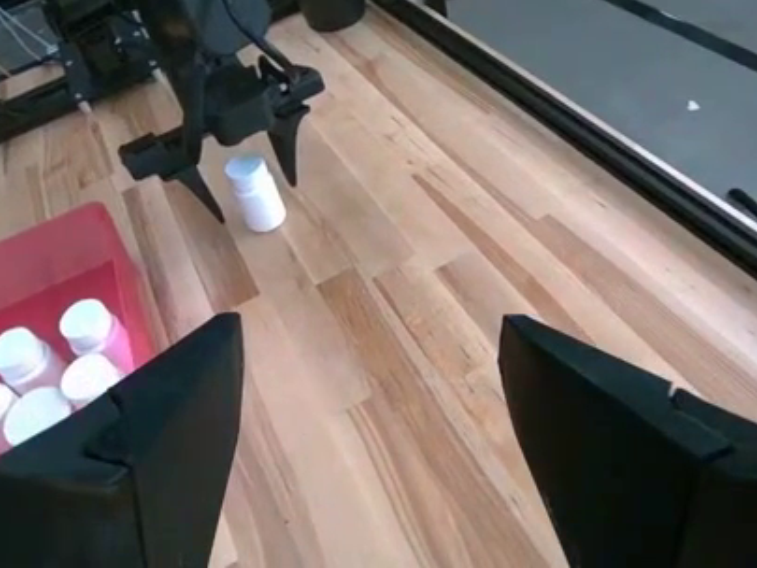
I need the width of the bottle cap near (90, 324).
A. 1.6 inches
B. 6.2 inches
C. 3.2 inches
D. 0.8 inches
A. 1.6 inches
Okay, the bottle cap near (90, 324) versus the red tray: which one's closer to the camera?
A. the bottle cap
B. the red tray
A. the bottle cap
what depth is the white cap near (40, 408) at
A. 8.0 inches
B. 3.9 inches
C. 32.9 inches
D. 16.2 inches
D. 16.2 inches
